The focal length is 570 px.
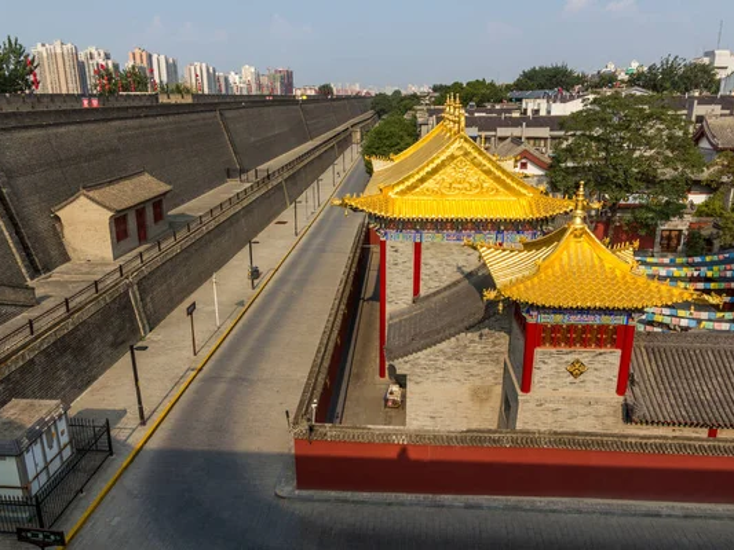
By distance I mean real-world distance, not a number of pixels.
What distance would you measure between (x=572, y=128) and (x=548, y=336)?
86.2ft

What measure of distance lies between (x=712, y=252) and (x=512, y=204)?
2371 centimetres

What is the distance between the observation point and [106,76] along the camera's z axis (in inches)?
3033

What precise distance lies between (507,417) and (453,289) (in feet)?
18.0

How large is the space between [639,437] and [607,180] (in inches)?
1020

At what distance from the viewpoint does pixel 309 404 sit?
52.4ft

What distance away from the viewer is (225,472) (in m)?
16.6

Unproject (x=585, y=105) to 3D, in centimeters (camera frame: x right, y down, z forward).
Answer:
(1540, -1196, 4013)

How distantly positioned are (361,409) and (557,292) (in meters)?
9.45

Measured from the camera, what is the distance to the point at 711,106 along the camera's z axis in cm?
6875

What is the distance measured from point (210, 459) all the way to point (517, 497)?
29.5ft

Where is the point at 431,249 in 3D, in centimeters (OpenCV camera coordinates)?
(240, -94, 2109)

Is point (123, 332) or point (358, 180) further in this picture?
point (358, 180)

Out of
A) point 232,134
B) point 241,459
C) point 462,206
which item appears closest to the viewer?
point 241,459

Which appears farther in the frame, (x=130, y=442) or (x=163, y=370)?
(x=163, y=370)

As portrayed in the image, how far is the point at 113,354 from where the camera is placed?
23514mm

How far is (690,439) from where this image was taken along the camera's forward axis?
45.2ft

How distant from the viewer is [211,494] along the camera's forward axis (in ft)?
51.5

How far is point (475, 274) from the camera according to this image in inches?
806

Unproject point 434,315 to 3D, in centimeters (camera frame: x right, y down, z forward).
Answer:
(225, 136, 1901)

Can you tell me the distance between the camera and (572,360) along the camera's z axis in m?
14.8

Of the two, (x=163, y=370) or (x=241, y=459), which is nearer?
(x=241, y=459)

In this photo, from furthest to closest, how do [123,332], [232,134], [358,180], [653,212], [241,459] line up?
[358,180] > [232,134] > [653,212] > [123,332] > [241,459]
